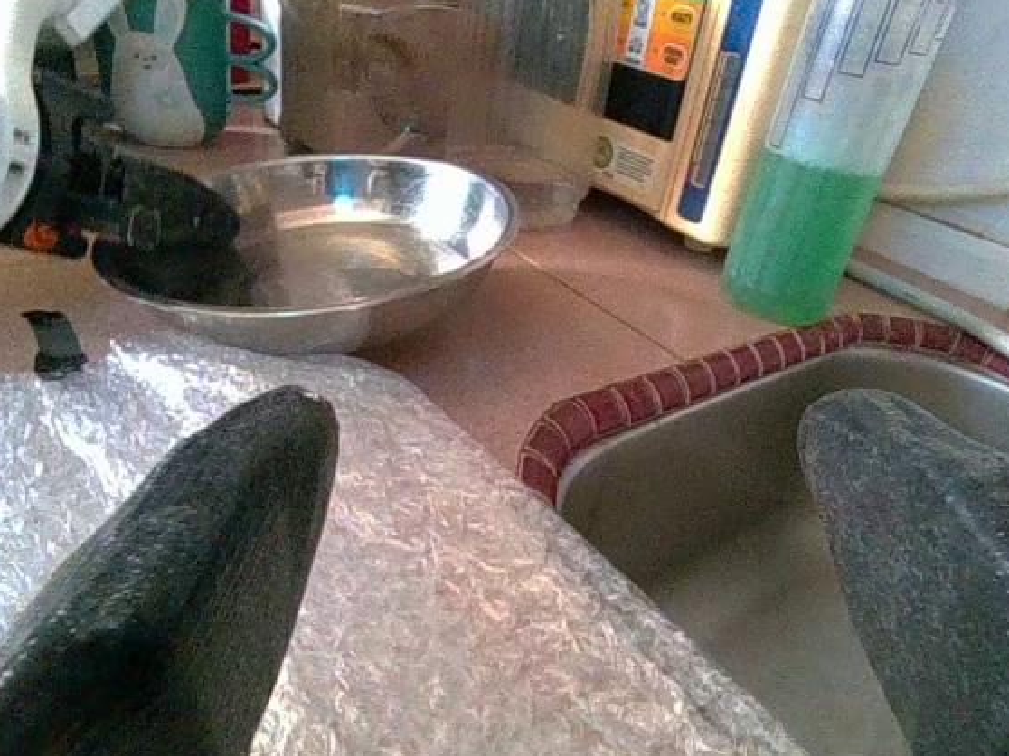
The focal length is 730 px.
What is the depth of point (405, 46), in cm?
41.3
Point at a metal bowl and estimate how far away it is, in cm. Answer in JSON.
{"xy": [360, 246], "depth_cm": 34.0}
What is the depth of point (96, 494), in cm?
17.9
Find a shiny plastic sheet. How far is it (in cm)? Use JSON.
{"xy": [481, 675], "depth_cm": 15.0}
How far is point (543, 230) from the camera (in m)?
0.44
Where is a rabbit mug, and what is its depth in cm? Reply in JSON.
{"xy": [163, 46], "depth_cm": 42.8}
